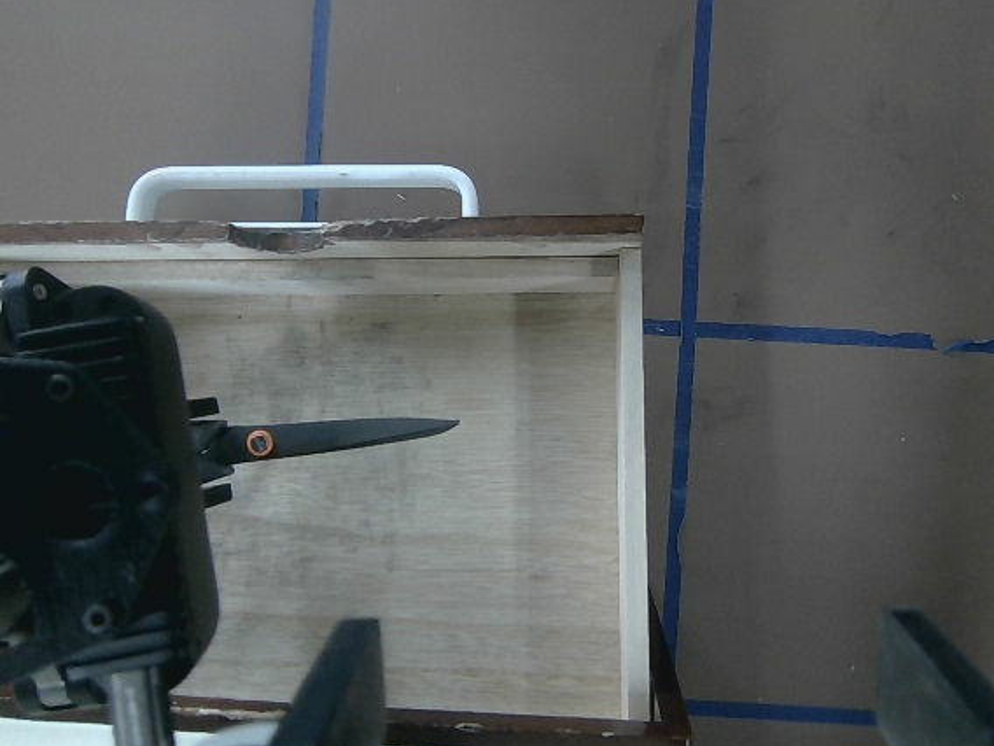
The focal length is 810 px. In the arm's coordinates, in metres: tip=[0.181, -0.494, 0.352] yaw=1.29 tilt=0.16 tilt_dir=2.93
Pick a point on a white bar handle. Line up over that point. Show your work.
White bar handle: at (153, 184)
Going straight down, the gripper lands at: (599, 483)
Error right in the picture ~ -0.206 m
Error up in the picture ~ 0.144 m
Picture right, in the arm's axes = (cos(yaw), sin(yaw)) = (cos(1.29), sin(1.29)) = (0.277, 0.961)
Picture up, in the arm's axes = (-sin(yaw), cos(yaw)) = (-0.961, 0.277)
Move = error right * picture right + error up * picture up = -0.206 * (0.277, 0.961) + 0.144 * (-0.961, 0.277) = (-0.195, -0.158) m
New position = tip + move = (0.181, -0.494) + (-0.195, -0.158) = (-0.014, -0.652) m
Distance to move = sqrt((-0.195)**2 + (-0.158)**2) = 0.251 m
Lined up to begin with (within 0.02 m)? 0.251 >= 0.02, so no
